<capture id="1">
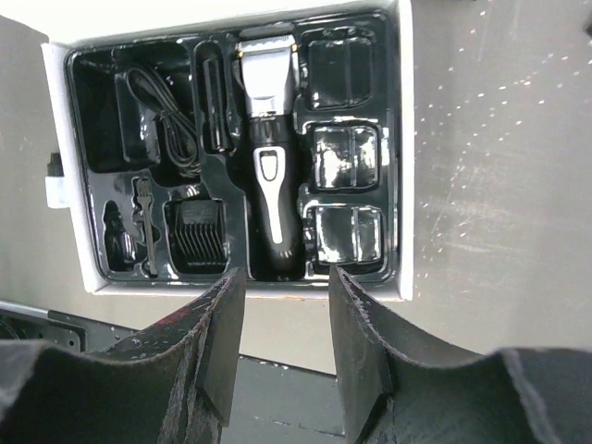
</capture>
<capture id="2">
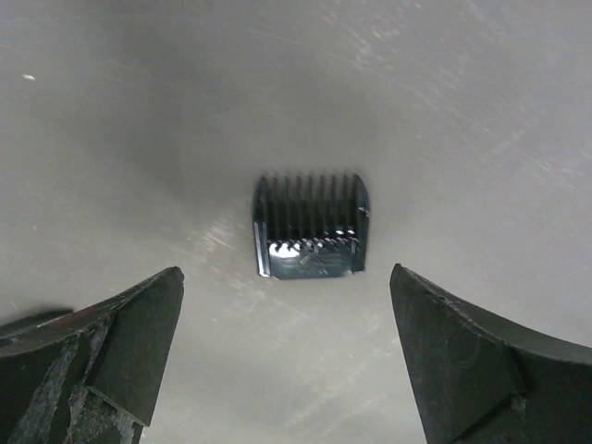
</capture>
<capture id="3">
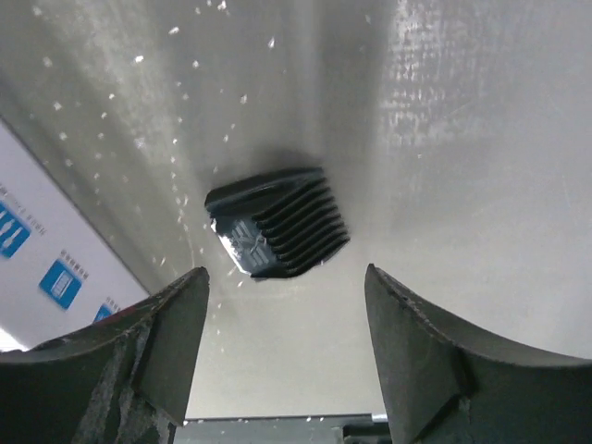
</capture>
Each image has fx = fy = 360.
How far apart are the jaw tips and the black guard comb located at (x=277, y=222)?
Estimated at 22 mm.

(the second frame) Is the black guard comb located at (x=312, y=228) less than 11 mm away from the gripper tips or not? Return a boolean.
false

